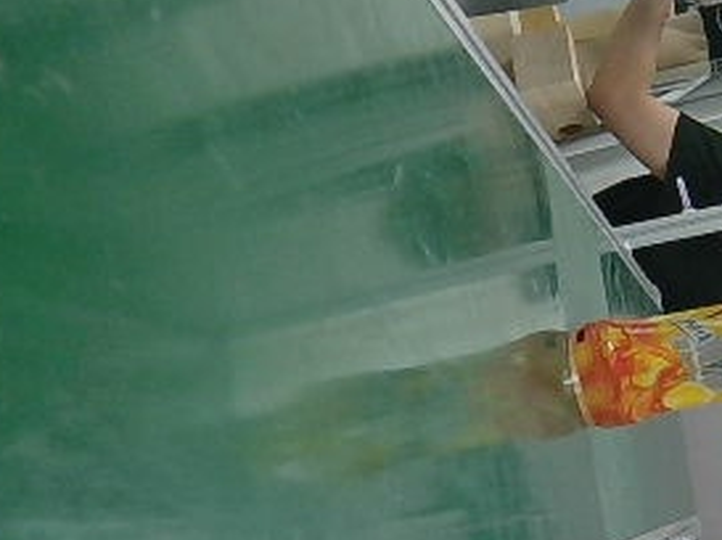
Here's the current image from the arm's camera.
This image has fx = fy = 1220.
I'd like the distance from the camera to the point at (167, 300). Use centimetres. Return JSON. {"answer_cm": 24.3}
Camera-wise, the point at (62, 88) or the point at (387, 123), which is closer? Return JSON. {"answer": "point at (62, 88)"}
Work out how far the point at (167, 300) is from the point at (387, 123). Use centimetres. Return JSON. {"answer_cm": 19.6}
